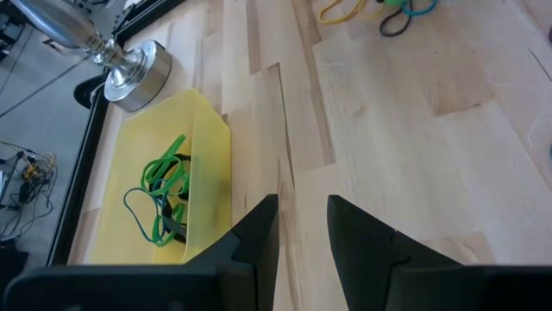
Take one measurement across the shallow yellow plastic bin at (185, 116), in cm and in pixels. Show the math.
Actual size ~ 13.8 cm
Opposite edges: (109, 177), (229, 177)
Apparent size = 229 - 109 = 120 px
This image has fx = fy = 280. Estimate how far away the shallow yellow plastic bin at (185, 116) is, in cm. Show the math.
Distance from the camera = focal length * actual size / apparent size = 280 * 13.8 / 120 = 32.2 cm
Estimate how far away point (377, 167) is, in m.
0.235
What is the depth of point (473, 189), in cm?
19.5
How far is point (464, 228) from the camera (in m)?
0.189
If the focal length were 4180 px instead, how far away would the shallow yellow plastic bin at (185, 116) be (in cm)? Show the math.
Distance from the camera = focal length * actual size / apparent size = 4180 * 13.8 / 120 = 480.7 cm
